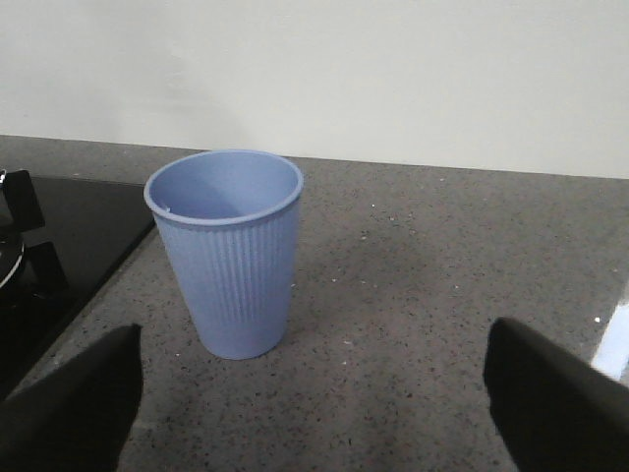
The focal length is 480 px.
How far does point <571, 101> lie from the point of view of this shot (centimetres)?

I'd estimate 46.5 centimetres.

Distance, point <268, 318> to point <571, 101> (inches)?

~14.7 inches

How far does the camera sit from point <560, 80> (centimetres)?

Estimated at 45.6 centimetres.

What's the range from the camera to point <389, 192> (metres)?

It's about 0.462 metres away.

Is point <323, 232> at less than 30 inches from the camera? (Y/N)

Y.

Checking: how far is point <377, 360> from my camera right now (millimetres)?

Maybe 289 millimetres.

